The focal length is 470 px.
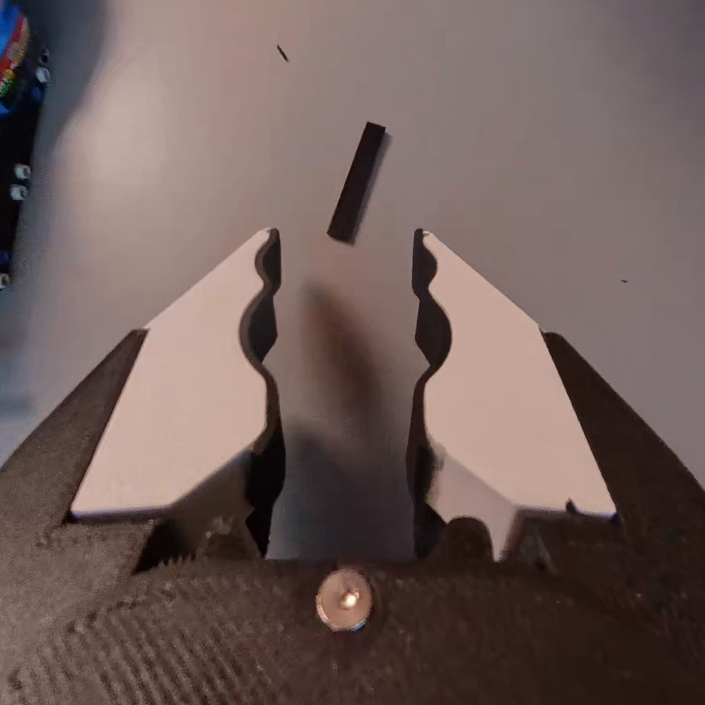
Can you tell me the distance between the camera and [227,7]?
172mm

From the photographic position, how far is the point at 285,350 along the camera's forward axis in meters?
0.16

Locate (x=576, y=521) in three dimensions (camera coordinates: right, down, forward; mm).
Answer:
(30, 21, 67)

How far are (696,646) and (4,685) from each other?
70 mm

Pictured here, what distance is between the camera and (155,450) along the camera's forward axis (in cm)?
7.3

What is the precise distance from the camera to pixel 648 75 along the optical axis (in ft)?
0.60

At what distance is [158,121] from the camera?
16.7cm

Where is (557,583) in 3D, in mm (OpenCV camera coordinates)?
(23, 25, 57)

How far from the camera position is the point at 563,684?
1.98 inches

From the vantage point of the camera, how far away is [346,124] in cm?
17.2

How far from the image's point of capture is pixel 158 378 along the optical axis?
8.4 cm

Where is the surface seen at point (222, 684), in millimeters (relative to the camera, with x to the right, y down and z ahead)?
(-12, 30, 50)

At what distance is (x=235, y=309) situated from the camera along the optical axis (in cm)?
9.8
